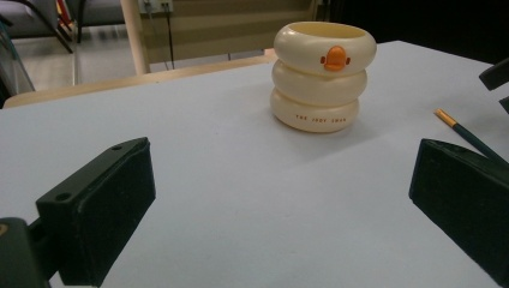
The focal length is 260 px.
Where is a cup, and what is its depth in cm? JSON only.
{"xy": [324, 84], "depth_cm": 25.1}
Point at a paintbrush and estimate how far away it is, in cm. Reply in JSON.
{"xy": [472, 135], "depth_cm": 28.8}
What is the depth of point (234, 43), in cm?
169.8
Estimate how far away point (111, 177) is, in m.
0.07
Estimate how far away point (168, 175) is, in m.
0.23
